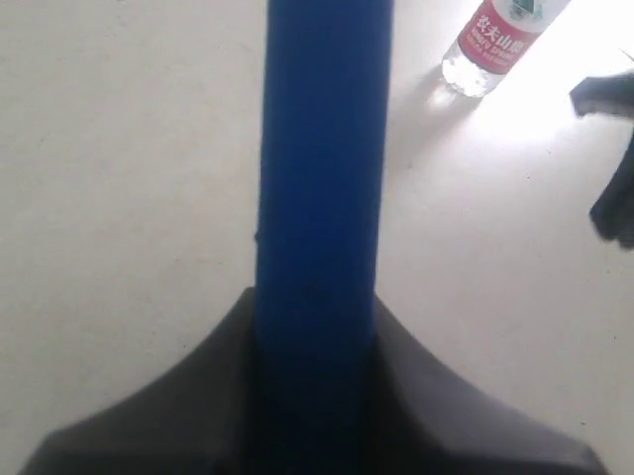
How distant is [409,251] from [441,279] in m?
0.032

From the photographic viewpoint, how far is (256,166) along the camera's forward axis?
0.378 m

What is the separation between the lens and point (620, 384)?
378 mm

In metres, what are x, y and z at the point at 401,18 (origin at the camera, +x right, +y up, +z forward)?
(0.101, 0.230, 0.571)

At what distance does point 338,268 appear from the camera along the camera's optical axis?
0.092 m

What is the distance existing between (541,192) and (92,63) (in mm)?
414

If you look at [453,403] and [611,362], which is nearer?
[453,403]

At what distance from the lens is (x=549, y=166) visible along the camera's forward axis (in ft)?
1.662

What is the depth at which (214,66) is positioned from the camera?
0.420 meters

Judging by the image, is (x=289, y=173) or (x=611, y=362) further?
(x=611, y=362)

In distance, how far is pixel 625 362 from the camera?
15.41 inches

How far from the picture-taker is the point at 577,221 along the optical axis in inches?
18.57

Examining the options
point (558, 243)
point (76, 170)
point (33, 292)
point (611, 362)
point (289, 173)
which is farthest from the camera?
point (558, 243)

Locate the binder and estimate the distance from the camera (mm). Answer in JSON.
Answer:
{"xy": [321, 159], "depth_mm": 90}

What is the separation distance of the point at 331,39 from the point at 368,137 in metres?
0.019

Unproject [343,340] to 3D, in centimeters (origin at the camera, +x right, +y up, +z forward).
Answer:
(0.5, -2.3, 9.1)

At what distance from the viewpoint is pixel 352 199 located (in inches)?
3.60

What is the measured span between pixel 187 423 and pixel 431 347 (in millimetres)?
304
